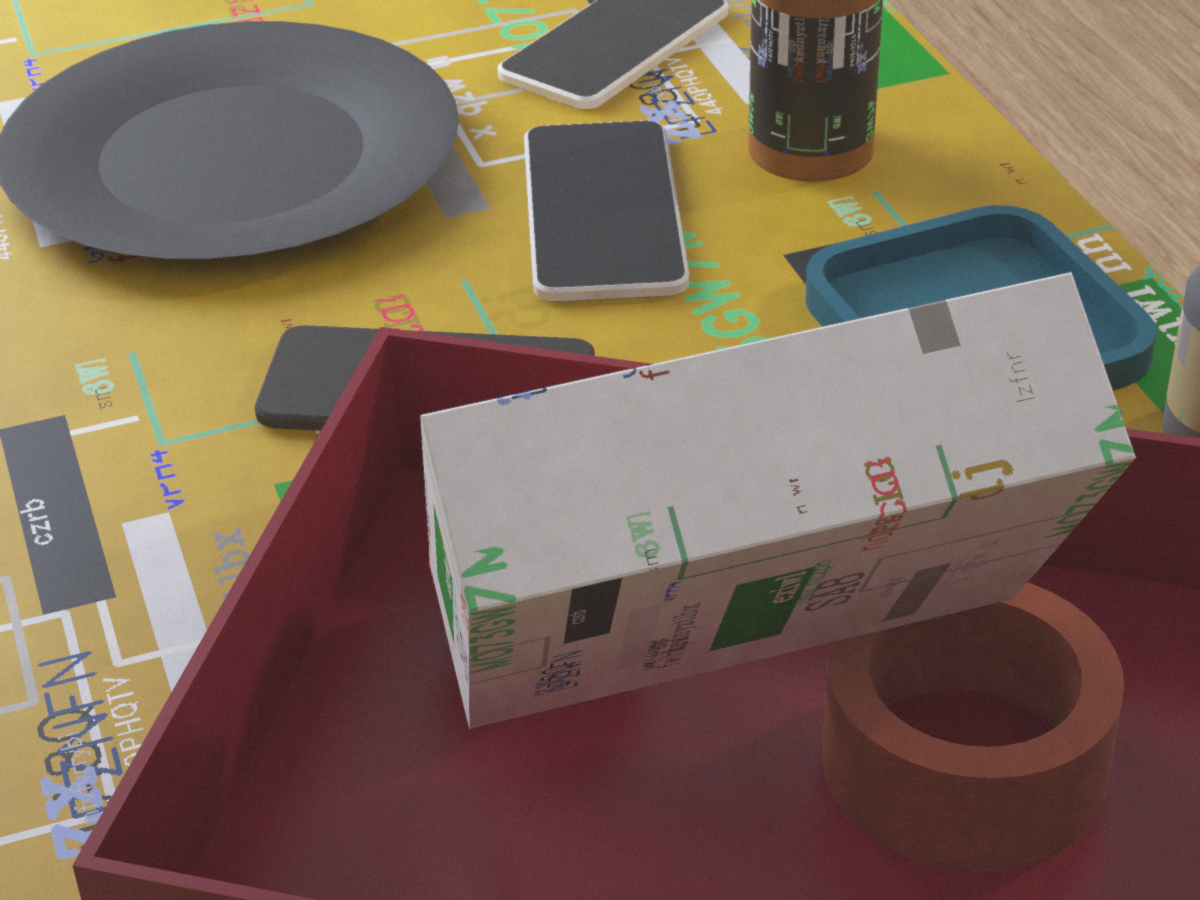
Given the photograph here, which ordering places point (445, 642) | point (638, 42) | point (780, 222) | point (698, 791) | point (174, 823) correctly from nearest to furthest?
point (174, 823) → point (698, 791) → point (445, 642) → point (780, 222) → point (638, 42)

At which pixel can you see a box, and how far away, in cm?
(764, 495), 65.7 cm

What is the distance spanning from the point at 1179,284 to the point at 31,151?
1476 millimetres

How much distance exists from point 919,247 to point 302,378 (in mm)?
308

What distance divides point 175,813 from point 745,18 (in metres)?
0.684

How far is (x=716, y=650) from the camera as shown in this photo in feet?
2.541

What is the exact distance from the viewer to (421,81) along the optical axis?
121.1 cm

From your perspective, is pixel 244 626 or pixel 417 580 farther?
pixel 417 580

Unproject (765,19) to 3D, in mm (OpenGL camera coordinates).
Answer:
(82, 214, -1109)

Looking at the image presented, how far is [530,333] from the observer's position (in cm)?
105.2

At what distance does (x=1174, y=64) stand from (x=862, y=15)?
1.712 m

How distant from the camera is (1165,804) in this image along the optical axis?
0.809m

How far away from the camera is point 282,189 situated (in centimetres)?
114.9

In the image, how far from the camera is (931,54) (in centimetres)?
125.4

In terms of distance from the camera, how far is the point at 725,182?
115.3cm

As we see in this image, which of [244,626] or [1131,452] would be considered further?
[244,626]

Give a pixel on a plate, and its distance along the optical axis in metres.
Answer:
(227, 139), 1.189 metres

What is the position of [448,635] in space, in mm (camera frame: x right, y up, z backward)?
(-54, -66, -793)

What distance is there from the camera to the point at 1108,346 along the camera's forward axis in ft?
3.376
